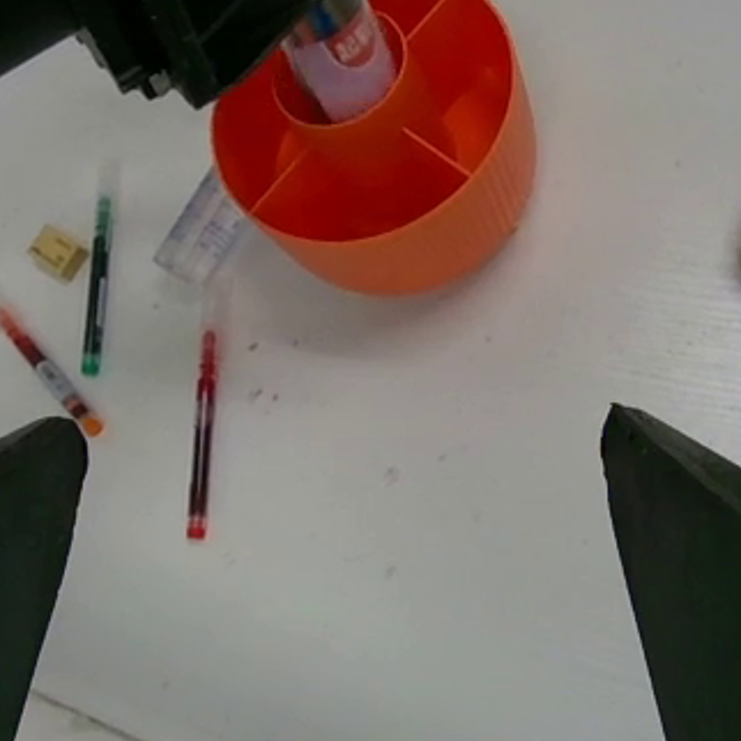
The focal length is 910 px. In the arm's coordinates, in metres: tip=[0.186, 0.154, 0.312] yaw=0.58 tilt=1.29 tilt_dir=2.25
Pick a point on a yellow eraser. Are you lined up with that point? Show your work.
Yellow eraser: pixel (58, 251)
Where the gripper would land if lowered vertically: (569, 596)
Gap right in the picture ≈ -0.282 m
Gap up in the picture ≈ 0.209 m
Picture right, in the arm's axes = (cos(yaw), sin(yaw)) = (cos(0.58), sin(0.58)) = (0.836, 0.548)
Picture up, in the arm's axes = (-sin(yaw), cos(yaw)) = (-0.548, 0.836)
Move = gap right · picture right + gap up · picture up = -0.282 · (0.836, 0.548) + 0.209 · (-0.548, 0.836) = (-0.350, 0.020) m
New position = tip + move = (0.186, 0.154) + (-0.350, 0.020) = (-0.164, 0.174) m
Length of the move = √((-0.350)² + 0.020²) = 0.351 m
Lined up (within 0.02 m)? 0.351 ≥ 0.02, so no
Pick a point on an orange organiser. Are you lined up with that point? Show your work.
Orange organiser: pixel (396, 199)
Where the gripper would land if lowered vertically: (569, 596)
Gap right in the picture ≈ -0.058 m
Gap up in the picture ≈ 0.180 m
Picture right, in the arm's axes = (cos(yaw), sin(yaw)) = (cos(0.58), sin(0.58)) = (0.836, 0.548)
Picture up, in the arm's axes = (-sin(yaw), cos(yaw)) = (-0.548, 0.836)
Move = gap right · picture right + gap up · picture up = -0.058 · (0.836, 0.548) + 0.180 · (-0.548, 0.836) = (-0.147, 0.119) m
New position = tip + move = (0.186, 0.154) + (-0.147, 0.119) = (0.039, 0.273) m
Length of the move = √((-0.147)² + 0.119²) = 0.189 m
Lined up (within 0.02 m)? 0.189 ≥ 0.02, so no
